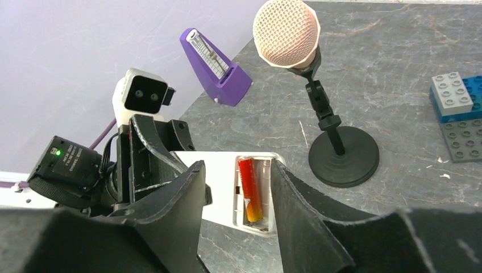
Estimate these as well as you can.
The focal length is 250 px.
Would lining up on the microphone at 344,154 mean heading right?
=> yep
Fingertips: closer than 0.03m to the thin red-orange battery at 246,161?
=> yep
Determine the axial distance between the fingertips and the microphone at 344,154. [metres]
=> approx. 0.155m
